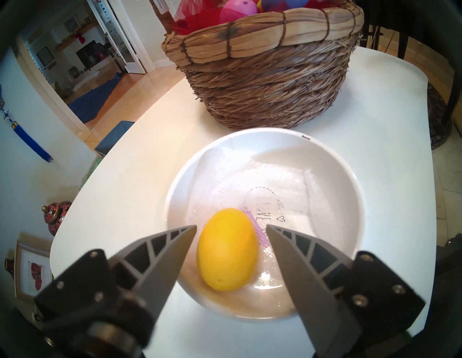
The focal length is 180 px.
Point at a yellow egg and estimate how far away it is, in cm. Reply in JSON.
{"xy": [227, 250], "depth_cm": 10.4}
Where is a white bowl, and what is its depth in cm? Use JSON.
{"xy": [345, 180], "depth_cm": 11.4}
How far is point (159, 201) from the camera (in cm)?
20.2
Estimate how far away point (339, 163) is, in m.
0.118
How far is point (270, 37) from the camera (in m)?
0.116
